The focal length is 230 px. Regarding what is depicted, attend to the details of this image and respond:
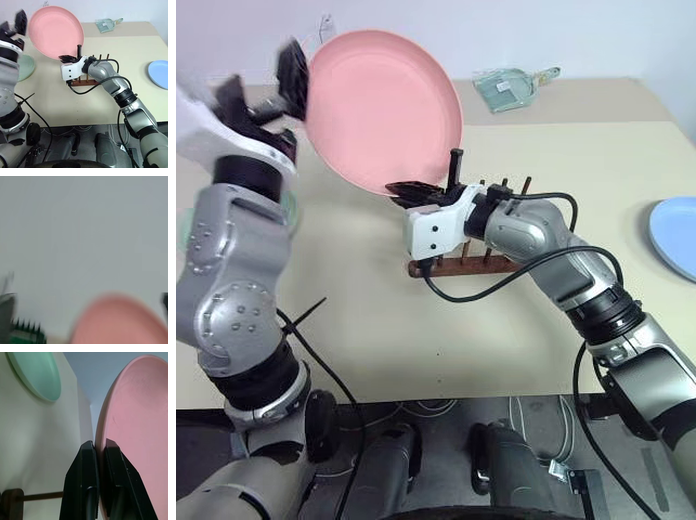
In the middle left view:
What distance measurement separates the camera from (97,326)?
19.7 cm

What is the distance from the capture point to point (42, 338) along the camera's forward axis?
2.168 ft

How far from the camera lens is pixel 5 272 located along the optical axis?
0.635 meters

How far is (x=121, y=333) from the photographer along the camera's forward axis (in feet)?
0.727

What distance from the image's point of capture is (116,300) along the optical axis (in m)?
0.223

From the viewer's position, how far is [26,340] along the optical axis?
0.596 meters

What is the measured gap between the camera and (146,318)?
0.815ft
